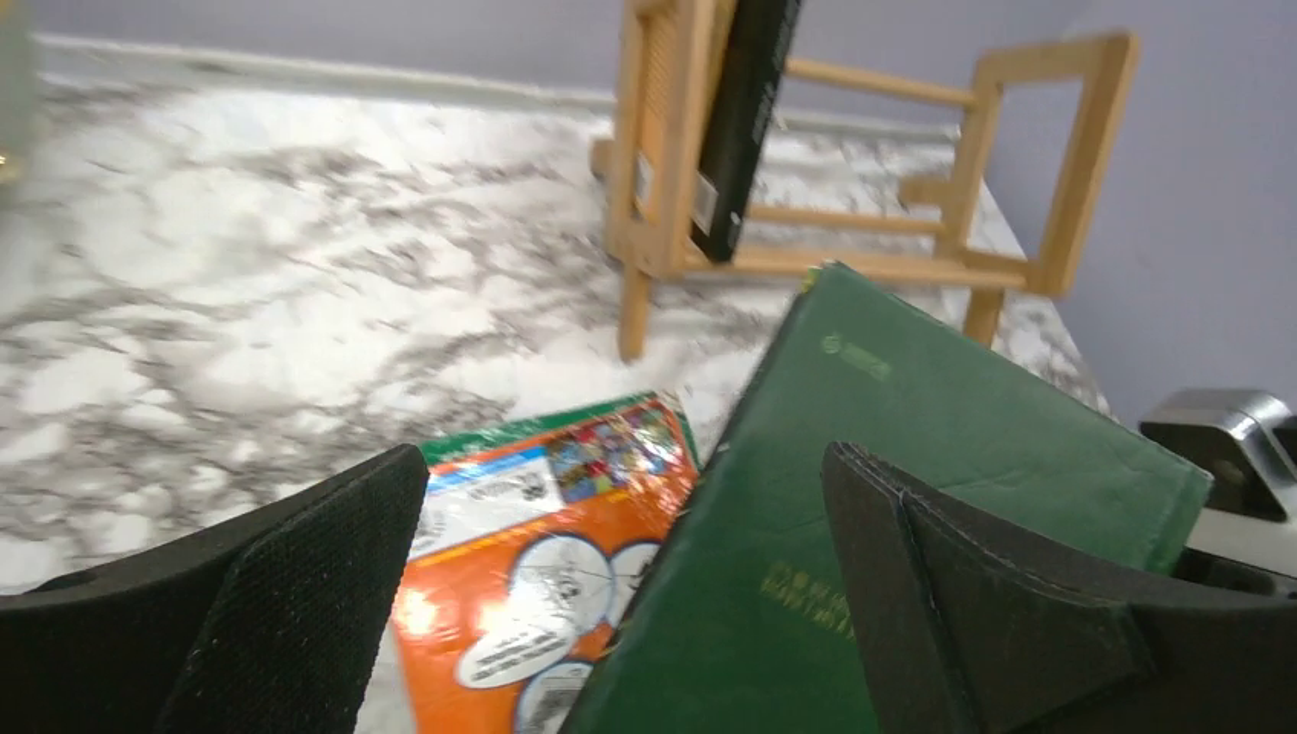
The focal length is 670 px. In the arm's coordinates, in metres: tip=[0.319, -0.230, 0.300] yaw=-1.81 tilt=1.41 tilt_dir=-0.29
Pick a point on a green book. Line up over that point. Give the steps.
Green book: at (731, 658)
Where the gripper would land: (530, 582)
Offset right in the image ≈ 0.056 m
Offset up in the image ≈ -0.033 m
Image right, in the arm's axes = (cos(yaw), sin(yaw)) = (cos(-1.81), sin(-1.81)) = (-0.237, -0.972)
Image up, in the arm's axes = (-sin(yaw), cos(yaw)) = (0.972, -0.237)
Move = offset right · image right + offset up · image up = 0.056 · (-0.237, -0.972) + (-0.033) · (0.972, -0.237) = (-0.045, -0.047) m
Target = tip + move = (0.319, -0.230) + (-0.045, -0.047) = (0.274, -0.277) m
Distance to move = √((-0.045)² + (-0.047)²) = 0.065 m
Already lined up (within 0.02 m)? 0.065 ≥ 0.02, so no
